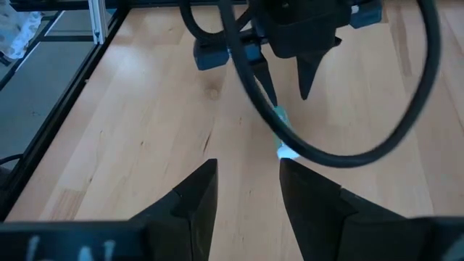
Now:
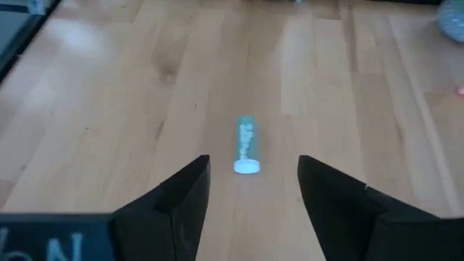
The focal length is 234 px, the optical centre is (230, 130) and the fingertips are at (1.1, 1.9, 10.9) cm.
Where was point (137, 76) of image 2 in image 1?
[184, 93]
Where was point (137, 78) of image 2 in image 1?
[184, 95]
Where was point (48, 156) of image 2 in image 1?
[109, 170]
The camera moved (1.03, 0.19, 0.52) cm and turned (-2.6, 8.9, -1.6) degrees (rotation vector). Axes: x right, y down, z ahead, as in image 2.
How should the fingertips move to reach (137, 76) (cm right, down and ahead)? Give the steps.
Same point in image 1: (184, 93)
Lens distortion: small
With the camera's turn undone = (184, 93) rotated by (2.6, -8.9, 1.6) degrees = (145, 78)
Disparity in x = 145 - 137 = 8 px, too small to triangulate
Estimated depth ≈ 31.5 cm
Right of the camera = (x - centre x) * depth / focal length = (137 - 230) * 31.5 / 234 = -12.5 cm
Down from the camera = (y - centre y) * depth / focal length = (76 - 130) * 31.5 / 234 = -7.3 cm
Offset = (right, down, depth) - fingertips = (-12.5, -7.3, 31.5) - (1.1, 1.9, 10.9) = (-13.6, -9.2, 20.6) cm
Would the fingertips close on that exact spot? no
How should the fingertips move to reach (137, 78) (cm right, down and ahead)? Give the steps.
Same point in image 1: (184, 95)
Lens distortion: small
With the camera's turn undone = (184, 95) rotated by (2.6, -8.9, 1.6) degrees = (145, 80)
Disparity in x = 145 - 137 = 8 px, too small to triangulate
Estimated depth ≈ 31.4 cm
Right of the camera = (x - centre x) * depth / focal length = (137 - 230) * 31.4 / 234 = -12.5 cm
Down from the camera = (y - centre y) * depth / focal length = (78 - 130) * 31.4 / 234 = -7.0 cm
Offset = (right, down, depth) - fingertips = (-12.5, -7.0, 31.4) - (1.1, 1.9, 10.9) = (-13.6, -8.9, 20.5) cm
Would the fingertips close on that exact spot? no
